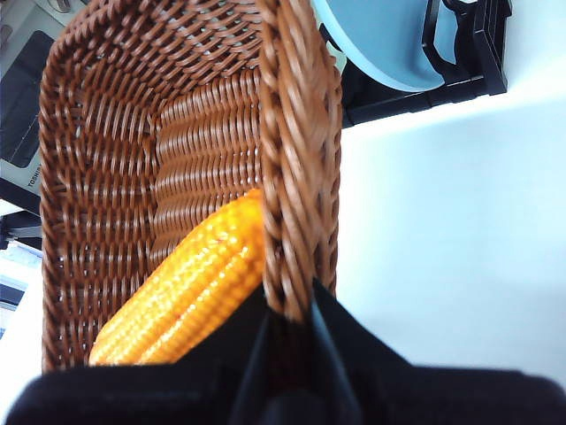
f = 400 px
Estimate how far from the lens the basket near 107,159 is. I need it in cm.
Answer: About 25.2 centimetres.
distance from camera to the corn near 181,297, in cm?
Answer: 13.9 centimetres, roughly.
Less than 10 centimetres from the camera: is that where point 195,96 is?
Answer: no
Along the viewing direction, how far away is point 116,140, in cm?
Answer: Its depth is about 25.5 centimetres.
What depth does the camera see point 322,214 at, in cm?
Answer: Around 12.7 centimetres.
